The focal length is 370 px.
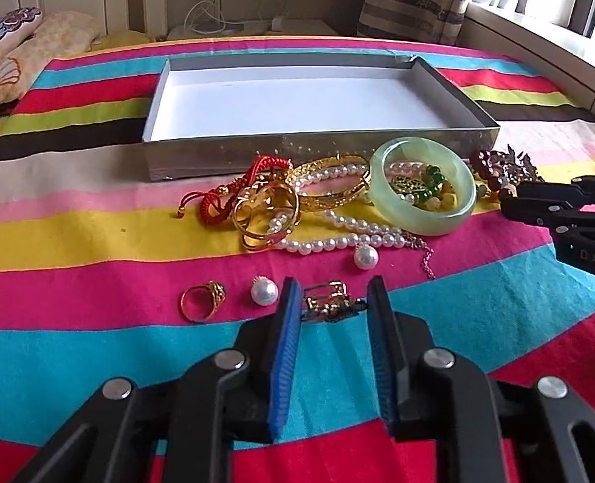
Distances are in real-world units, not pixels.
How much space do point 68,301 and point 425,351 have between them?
186 mm

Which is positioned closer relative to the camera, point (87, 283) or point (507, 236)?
point (87, 283)

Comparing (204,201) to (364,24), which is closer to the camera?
(204,201)

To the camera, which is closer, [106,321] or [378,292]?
[378,292]

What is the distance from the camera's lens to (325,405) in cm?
15.7

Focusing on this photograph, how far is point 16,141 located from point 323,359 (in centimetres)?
34.2

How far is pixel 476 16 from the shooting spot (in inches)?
25.63

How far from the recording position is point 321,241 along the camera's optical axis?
218 millimetres

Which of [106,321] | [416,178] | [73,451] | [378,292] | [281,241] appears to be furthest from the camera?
[416,178]

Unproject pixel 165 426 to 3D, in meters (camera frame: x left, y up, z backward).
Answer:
(0.030, -0.041, -0.072)

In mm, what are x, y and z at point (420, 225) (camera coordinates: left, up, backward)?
(-75, 9, -222)

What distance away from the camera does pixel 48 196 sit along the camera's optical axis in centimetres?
23.5

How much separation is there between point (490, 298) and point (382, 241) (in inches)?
2.92

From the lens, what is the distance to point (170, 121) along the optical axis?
302mm

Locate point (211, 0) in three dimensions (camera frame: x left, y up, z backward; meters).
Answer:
(0.289, 0.734, -0.970)

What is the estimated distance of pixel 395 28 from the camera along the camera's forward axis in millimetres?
850

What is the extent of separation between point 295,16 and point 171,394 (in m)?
1.268

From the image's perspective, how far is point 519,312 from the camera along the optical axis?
0.627ft

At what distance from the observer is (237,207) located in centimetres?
21.7

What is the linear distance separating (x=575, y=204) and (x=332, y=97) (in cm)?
24.6

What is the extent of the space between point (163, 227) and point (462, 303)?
183 millimetres

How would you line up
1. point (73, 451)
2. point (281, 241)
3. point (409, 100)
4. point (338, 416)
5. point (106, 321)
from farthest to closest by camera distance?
point (409, 100)
point (281, 241)
point (106, 321)
point (338, 416)
point (73, 451)

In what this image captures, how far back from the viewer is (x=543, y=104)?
0.419 metres
